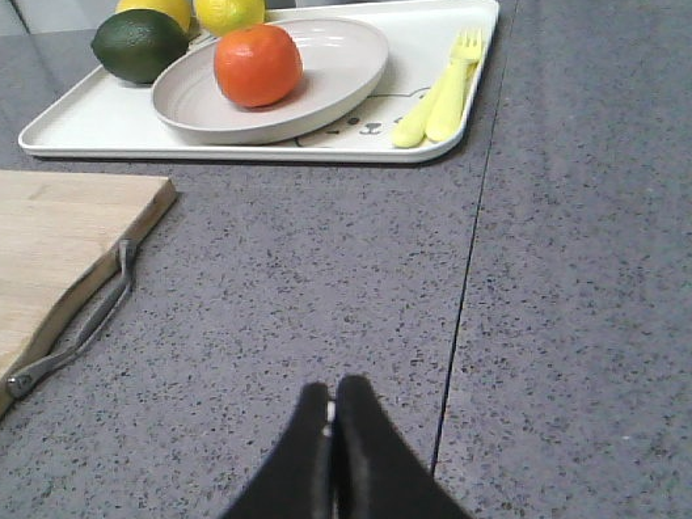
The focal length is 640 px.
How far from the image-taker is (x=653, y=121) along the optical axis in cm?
43.1

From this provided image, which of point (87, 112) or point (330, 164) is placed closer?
point (330, 164)

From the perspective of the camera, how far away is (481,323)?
1.059ft

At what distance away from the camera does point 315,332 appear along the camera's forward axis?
0.336m

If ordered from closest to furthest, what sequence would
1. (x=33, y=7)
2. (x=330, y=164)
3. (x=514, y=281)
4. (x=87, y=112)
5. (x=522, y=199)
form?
(x=514, y=281) < (x=522, y=199) < (x=330, y=164) < (x=87, y=112) < (x=33, y=7)

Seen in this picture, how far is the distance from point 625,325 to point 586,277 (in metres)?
0.036

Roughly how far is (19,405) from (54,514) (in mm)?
74

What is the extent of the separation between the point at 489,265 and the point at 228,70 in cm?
27.0

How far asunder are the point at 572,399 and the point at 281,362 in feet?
0.449

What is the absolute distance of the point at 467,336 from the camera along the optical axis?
318 mm

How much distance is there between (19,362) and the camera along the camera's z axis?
33.4cm

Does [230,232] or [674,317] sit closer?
[674,317]

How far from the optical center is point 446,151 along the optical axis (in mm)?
432

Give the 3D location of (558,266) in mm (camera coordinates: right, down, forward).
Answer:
(112, 4, 344)

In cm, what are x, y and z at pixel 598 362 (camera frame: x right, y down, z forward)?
(11.3, 4.6, 29.5)

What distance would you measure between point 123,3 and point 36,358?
1.381ft

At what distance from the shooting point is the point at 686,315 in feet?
1.011

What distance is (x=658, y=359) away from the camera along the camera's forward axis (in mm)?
292

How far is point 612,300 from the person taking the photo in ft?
1.053

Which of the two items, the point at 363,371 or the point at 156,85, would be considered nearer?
the point at 363,371

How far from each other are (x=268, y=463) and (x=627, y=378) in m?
0.243

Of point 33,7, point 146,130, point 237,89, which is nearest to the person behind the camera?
point 237,89

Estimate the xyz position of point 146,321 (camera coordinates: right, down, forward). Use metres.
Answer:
(-0.113, 0.035, 0.363)
